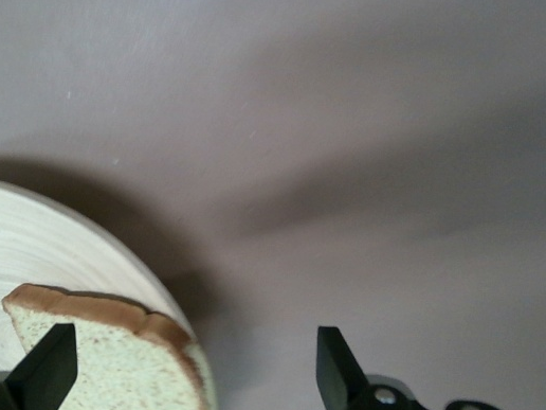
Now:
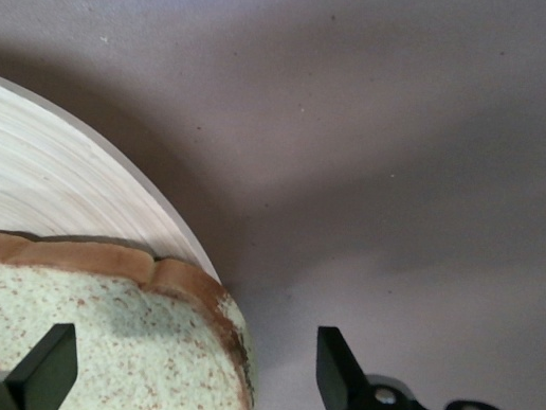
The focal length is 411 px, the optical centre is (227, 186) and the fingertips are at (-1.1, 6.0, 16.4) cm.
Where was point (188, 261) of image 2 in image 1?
[168, 316]
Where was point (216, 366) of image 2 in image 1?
[184, 389]
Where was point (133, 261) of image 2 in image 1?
[131, 315]
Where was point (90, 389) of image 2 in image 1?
[102, 400]
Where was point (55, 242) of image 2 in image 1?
[80, 296]
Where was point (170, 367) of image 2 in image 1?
[154, 387]
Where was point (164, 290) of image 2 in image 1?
[148, 337]
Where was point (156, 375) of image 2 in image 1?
[145, 393]
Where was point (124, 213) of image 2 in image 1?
[125, 281]
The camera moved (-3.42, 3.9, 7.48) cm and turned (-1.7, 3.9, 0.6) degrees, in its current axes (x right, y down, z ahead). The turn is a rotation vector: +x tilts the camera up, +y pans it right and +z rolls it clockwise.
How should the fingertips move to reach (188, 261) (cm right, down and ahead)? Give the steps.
Match in image 1: (168, 316)
Lens distortion: small
With the camera's turn undone = (168, 316) rotated by (1.7, -3.9, -0.6) degrees = (141, 305)
Shift in x = 141 − 188 = -47 px
Pixels from centre = 141 − 227 = -86 px
Depth = (focal length × move right − pixels from centre × move ahead) / shift = (411 × (-3.42) − (-86) × 7.48) / (-47) = (-1405.62 − (-643.28)) / (-47) = -762.34 / (-47) = 16.2 cm
Right of the camera = (x − centre x) × depth / focal length = (188 − 227) × 16.2 / 411 = -1.5 cm
Down from the camera = (y − centre y) × depth / focal length = (261 − 186) × 16.2 / 411 = 3.0 cm
Offset = (right, down, depth) − fingertips = (-1.5, 3.0, 16.2) − (-1.1, 6.0, 16.4) = (-0.4, -3.0, -0.2) cm
Would the fingertips close on that exact spot? no
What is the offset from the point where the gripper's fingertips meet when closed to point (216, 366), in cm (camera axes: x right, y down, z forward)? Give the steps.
Match in image 1: (184, 389)
Lens distortion: small
With the camera's turn undone = (184, 389) rotated by (1.7, -3.9, -0.6) degrees = (158, 376)
Shift in x = 158 − 216 = -58 px
Pixels from centre = 158 − 227 = -69 px
Depth = (focal length × move right − pixels from centre × move ahead) / shift = (411 × (-3.42) − (-69) × 7.48) / (-58) = (-1405.62 − (-516.12)) / (-58) = -889.5 / (-58) = 15.3 cm
Right of the camera = (x − centre x) × depth / focal length = (216 − 227) × 15.3 / 411 = -0.4 cm
Down from the camera = (y − centre y) × depth / focal length = (366 − 186) × 15.3 / 411 = 6.7 cm
Offset = (right, down, depth) − fingertips = (-0.4, 6.7, 15.3) − (-1.1, 6.0, 16.4) = (0.7, 0.7, -1.1) cm
Would the fingertips close on that exact spot? yes
